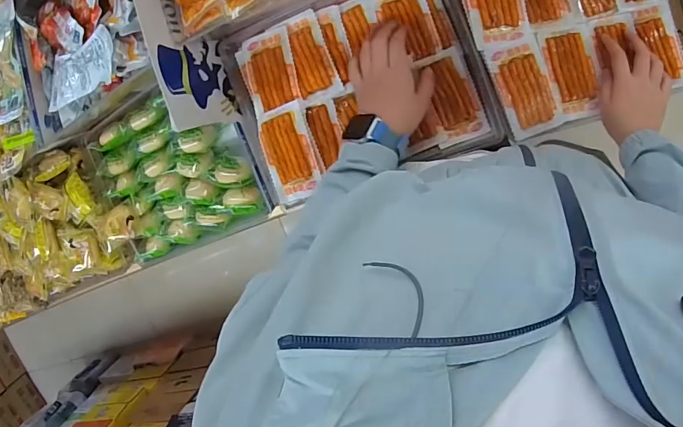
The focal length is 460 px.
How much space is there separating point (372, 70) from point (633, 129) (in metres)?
0.329

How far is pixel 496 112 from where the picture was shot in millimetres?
537

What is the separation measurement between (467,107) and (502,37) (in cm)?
10.3

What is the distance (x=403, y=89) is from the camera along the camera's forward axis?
1.681 feet

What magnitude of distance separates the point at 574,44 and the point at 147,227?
682 mm

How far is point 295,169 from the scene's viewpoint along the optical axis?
0.584 metres

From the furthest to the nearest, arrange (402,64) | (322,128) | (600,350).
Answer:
(322,128)
(402,64)
(600,350)

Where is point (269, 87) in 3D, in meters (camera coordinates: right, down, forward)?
(-0.096, -0.163, 0.580)

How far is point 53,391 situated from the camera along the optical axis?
2.214m

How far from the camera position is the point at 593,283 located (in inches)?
7.92

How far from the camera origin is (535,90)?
0.513 meters

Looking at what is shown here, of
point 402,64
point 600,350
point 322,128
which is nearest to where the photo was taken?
point 600,350

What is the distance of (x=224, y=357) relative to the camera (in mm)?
277

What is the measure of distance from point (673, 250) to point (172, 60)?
52.2 centimetres

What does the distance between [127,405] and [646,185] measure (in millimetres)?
1569

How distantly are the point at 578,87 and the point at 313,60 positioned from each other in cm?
33.9

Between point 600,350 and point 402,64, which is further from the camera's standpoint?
point 402,64

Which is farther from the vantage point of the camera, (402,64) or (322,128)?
(322,128)

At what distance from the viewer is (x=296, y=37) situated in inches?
22.23

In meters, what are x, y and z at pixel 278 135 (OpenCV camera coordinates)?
(-0.081, -0.099, 0.581)

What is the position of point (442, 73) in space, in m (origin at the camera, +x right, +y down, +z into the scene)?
(0.125, -0.179, 0.559)

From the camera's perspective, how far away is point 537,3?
487 millimetres
